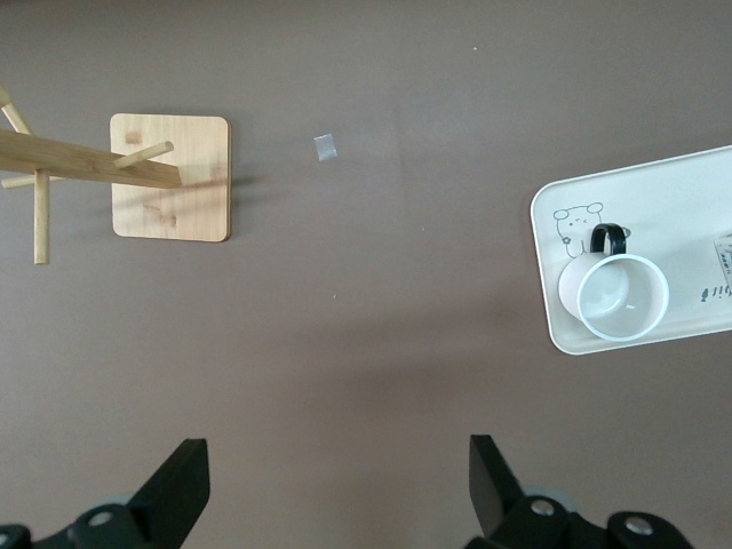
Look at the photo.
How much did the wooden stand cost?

The photo doesn't show what the stand cost, so I can't tell.

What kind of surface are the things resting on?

A plain, smooth grey-brown surface.

Which of these two is further from the camera: pixel <126, 164>, the cup at <618, 297>?

The cup at <618, 297>

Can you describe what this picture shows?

A wooden stand with pegs and a square base is on the left, and a white mug with a black handle sits on a white tray with a cartoon animal drawing on the right. A small pale square lies on the plain grey-brown surface between them. Two black gripper fingers reach in from the bottom edge.

